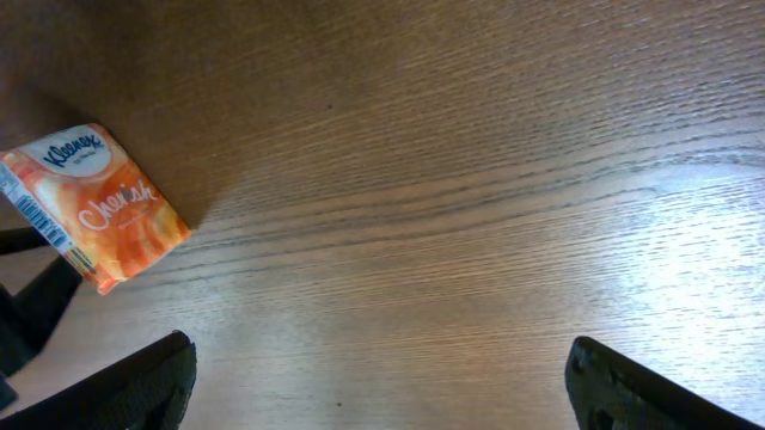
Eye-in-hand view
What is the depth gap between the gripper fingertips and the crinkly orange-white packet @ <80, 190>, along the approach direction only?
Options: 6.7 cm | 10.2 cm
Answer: 10.2 cm
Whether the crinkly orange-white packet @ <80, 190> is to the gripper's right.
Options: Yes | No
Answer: No
